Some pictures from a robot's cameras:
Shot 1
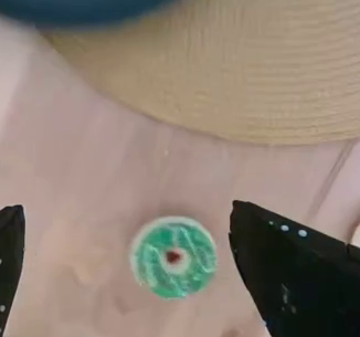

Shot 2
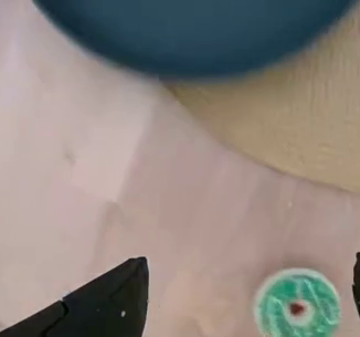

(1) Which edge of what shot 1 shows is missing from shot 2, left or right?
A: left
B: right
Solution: B: right
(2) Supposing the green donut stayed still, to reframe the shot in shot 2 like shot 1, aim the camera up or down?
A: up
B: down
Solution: B: down
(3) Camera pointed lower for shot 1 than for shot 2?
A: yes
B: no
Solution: A: yes
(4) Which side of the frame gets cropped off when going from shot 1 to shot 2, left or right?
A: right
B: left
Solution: A: right
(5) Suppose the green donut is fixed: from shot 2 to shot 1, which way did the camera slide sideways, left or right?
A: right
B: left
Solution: A: right
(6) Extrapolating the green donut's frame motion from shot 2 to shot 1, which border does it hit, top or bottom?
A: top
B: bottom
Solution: A: top
